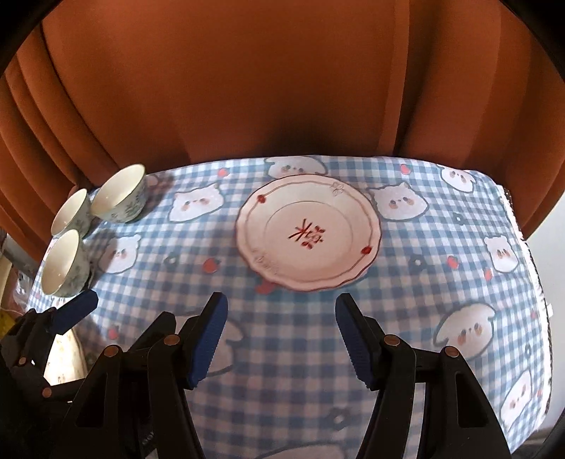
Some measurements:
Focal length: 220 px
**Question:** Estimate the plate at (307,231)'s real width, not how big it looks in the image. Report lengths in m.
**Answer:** 0.174 m

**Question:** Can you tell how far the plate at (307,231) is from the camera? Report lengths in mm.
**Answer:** 282 mm

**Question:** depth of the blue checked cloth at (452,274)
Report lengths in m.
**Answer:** 0.230 m

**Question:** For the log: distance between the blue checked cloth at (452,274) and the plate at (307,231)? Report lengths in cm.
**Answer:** 21.7 cm

